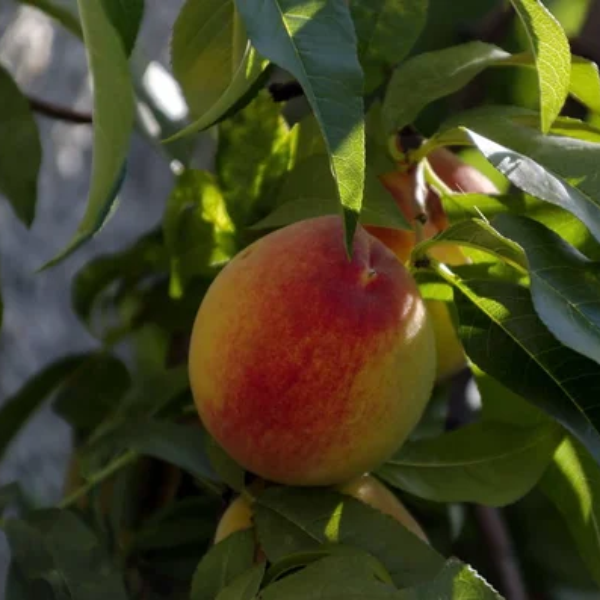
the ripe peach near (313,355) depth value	20.1 inches.
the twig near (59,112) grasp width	0.2 inches.
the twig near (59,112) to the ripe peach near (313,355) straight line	8.2 inches.
